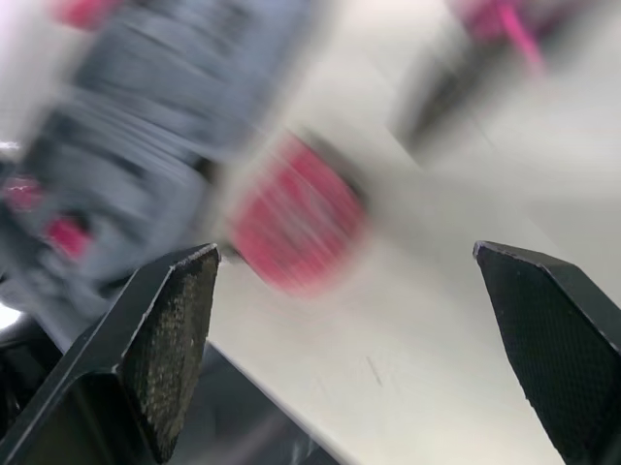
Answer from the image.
**Question:** Can you tell me whether pixel (x=345, y=294) or pixel (x=120, y=424) is closer to the camera?
**Answer:** pixel (x=120, y=424)

**Question:** Can you tell me whether pixel (x=20, y=200) or pixel (x=111, y=215) is closer to the camera?
**Answer:** pixel (x=111, y=215)

**Question:** Can you tell me whether pixel (x=283, y=106) or pixel (x=178, y=372) is closer to the camera?
**Answer:** pixel (x=178, y=372)

**Question:** Range to pixel (x=227, y=93)? Roughly is fine.
**Answer:** approximately 22 cm

